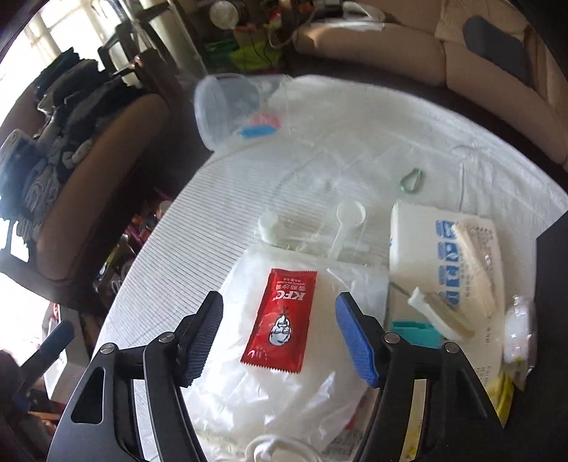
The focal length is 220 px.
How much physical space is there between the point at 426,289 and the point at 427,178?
0.14 meters

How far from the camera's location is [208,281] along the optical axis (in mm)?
208

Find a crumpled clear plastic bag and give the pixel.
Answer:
[284,383]

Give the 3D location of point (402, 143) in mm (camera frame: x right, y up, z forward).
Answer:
(158, 121, 235)

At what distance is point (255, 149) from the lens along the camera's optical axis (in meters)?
0.27

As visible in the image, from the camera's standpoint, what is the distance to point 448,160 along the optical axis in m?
0.21

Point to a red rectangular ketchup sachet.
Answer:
(280, 320)

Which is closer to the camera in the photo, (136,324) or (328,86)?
(136,324)

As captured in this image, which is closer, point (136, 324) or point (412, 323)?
point (412, 323)

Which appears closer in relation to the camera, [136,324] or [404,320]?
[404,320]

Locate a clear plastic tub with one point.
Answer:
(227, 110)

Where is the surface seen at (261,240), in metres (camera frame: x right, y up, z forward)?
(-0.020, -0.005, 0.217)

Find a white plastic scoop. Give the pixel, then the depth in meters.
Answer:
[346,221], 0.202 meters

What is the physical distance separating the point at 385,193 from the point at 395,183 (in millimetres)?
20

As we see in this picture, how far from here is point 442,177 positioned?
20.4 centimetres

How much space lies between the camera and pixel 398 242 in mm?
166

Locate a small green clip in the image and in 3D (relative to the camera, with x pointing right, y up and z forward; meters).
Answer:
(411,179), at (0.149, 0.064, 0.211)

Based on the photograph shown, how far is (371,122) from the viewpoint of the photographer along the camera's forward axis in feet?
0.86

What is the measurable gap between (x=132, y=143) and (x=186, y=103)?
0.21 metres

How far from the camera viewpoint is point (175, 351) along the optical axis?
66 millimetres

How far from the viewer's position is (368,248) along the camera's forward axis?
19.1cm

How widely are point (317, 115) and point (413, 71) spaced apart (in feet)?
2.03
